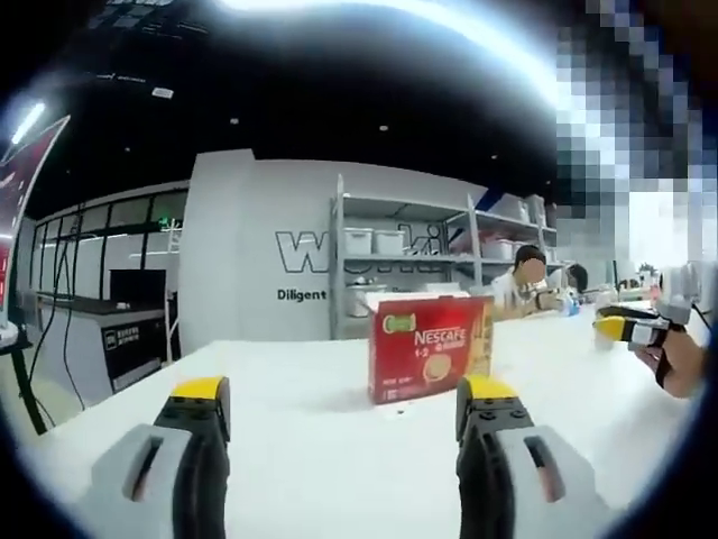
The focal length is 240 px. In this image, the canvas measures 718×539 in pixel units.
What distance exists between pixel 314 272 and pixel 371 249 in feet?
2.31

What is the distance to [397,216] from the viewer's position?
2643mm

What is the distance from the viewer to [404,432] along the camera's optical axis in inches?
9.49

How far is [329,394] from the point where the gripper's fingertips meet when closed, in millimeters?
306

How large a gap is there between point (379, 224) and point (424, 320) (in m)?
2.46

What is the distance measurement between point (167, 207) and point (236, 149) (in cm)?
144.2

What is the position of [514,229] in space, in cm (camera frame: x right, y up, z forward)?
(238.9, 61.4, 280.7)

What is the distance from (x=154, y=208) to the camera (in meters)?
2.51

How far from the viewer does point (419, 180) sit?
2941 millimetres

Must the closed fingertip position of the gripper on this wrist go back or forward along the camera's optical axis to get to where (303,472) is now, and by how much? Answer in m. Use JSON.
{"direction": "forward", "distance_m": 0.043}

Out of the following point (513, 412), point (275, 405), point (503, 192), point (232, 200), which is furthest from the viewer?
point (503, 192)

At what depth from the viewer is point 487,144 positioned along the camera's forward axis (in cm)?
223.0

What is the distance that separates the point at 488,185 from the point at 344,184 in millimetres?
2396

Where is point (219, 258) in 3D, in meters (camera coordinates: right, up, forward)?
(-1.312, 0.130, 2.109)

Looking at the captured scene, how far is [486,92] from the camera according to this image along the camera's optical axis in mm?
1460

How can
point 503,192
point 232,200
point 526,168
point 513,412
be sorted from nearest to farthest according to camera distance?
point 513,412 < point 232,200 < point 526,168 < point 503,192

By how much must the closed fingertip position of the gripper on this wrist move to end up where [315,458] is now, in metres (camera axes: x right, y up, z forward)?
(-0.034, -0.149, 0.068)

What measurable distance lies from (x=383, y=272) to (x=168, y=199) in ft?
10.52

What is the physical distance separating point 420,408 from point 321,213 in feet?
8.18

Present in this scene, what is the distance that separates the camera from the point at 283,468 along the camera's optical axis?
0.17 metres

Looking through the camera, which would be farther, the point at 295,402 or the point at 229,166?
the point at 229,166

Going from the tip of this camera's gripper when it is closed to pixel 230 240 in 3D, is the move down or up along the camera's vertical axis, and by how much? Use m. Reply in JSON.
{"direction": "up", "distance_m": 0.362}

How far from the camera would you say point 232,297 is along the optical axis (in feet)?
6.97

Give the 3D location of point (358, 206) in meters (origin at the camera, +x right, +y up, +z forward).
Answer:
(0.079, 0.658, 2.310)

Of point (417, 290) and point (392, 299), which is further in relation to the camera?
point (417, 290)

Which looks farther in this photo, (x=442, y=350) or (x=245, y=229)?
(x=245, y=229)

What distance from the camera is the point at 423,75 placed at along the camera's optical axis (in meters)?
1.43
